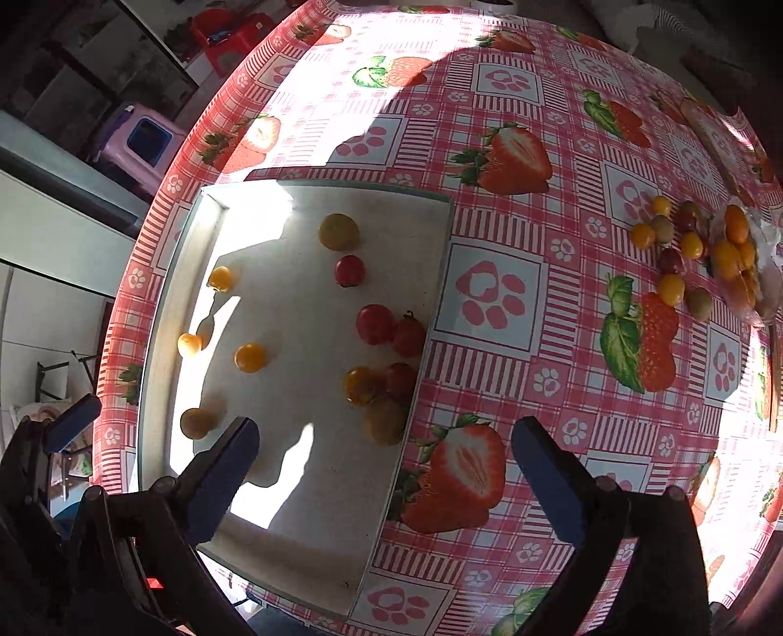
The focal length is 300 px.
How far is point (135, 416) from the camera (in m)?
0.206
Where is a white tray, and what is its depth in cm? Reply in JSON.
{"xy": [300, 531], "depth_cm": 18.0}
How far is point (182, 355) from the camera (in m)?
0.204
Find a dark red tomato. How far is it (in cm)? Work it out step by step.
Pixel: (373, 321)
Opposite edges: (375, 304), (375, 345)
Apparent size = 345 − 304 = 41 px
True size ≈ 2.4 cm
Depth = focal length × true size ÷ apparent size = 300 × 2.4 ÷ 41 = 17.6 cm
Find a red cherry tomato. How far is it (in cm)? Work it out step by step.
Pixel: (409, 334)
Opposite edges: (405, 357), (413, 316)
Apparent size = √((413 − 405)² + (357 − 316)²) = 42 px
True size ≈ 2.4 cm
Depth = focal length × true size ÷ apparent size = 300 × 2.4 ÷ 42 = 17.1 cm
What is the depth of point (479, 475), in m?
0.170
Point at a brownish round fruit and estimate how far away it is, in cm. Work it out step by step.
Pixel: (338, 233)
Opposite edges: (318, 232), (359, 232)
Apparent size = 359 − 318 = 41 px
True size ≈ 2.7 cm
Depth = focal length × true size ÷ apparent size = 300 × 2.7 ÷ 41 = 19.8 cm
